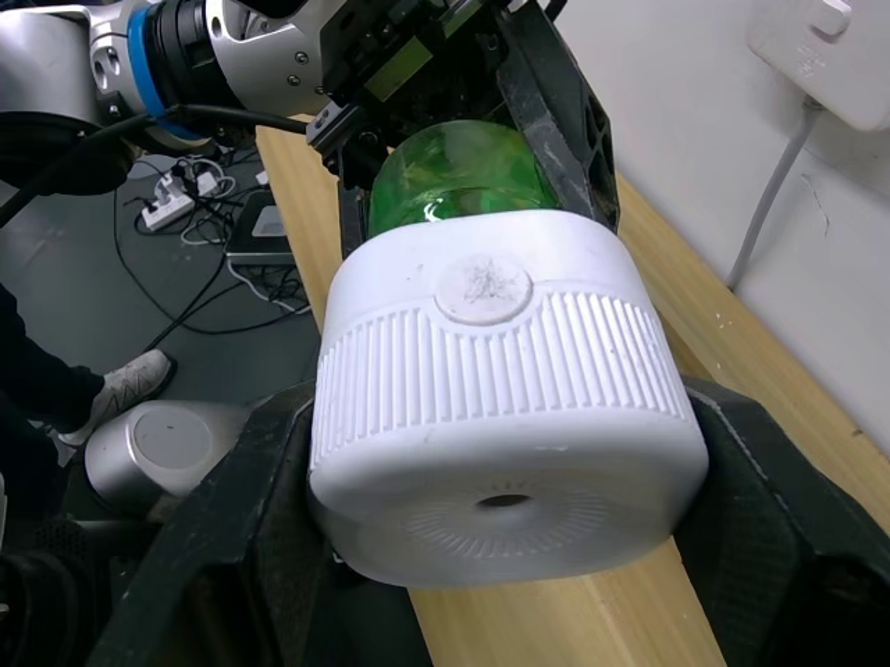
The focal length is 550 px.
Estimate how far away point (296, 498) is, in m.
0.069
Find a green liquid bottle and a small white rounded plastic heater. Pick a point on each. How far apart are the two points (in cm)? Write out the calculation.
Green liquid bottle: pixel (452, 167), depth ≈ 10.5 cm
Small white rounded plastic heater: pixel (508, 437), depth ≈ 6.0 cm
Offset in the image plane ≈ 4.4 cm
Depth offset = 10.5 - 6.0 = 4.5 cm
Distance = sqrt(offset in the image plane^2 + depth offset^2) = sqrt(4.4^2 + 4.5^2) = 6.3 cm
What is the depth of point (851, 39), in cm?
21.9
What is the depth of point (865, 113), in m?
0.226
